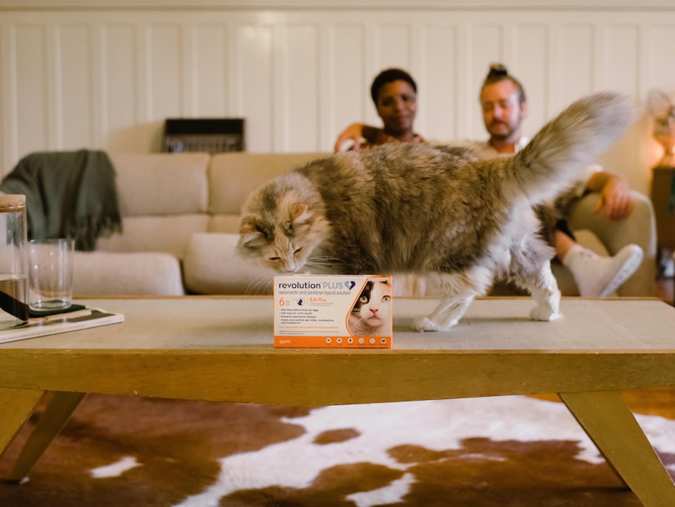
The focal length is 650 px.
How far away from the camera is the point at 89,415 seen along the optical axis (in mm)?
1779

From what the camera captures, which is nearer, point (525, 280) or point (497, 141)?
point (525, 280)

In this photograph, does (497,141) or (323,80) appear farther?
(323,80)

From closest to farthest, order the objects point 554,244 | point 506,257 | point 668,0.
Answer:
point 506,257 < point 554,244 < point 668,0

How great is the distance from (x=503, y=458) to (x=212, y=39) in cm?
344

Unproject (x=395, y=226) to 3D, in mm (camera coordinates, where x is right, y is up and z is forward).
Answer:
(104, 49, 1177)

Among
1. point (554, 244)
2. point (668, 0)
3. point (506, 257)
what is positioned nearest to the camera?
point (506, 257)

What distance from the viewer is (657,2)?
3970 mm

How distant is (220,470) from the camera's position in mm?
1398

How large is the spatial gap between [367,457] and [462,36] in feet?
10.7

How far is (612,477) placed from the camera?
133 centimetres

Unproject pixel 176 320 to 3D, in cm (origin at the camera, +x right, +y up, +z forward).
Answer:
(-31, -13, 127)

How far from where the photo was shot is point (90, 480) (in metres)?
1.35

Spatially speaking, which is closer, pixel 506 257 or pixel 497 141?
pixel 506 257

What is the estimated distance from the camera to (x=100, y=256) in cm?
234

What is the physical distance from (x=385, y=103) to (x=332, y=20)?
5.88 feet

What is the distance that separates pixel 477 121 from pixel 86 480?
3359 millimetres

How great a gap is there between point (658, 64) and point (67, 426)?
3907 millimetres

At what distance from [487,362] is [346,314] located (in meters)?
0.23

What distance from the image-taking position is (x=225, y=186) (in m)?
2.86

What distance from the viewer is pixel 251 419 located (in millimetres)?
1732

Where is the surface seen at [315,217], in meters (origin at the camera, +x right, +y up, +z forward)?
(-0.04, 0.06, 1.16)

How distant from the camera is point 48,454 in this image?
4.91 feet
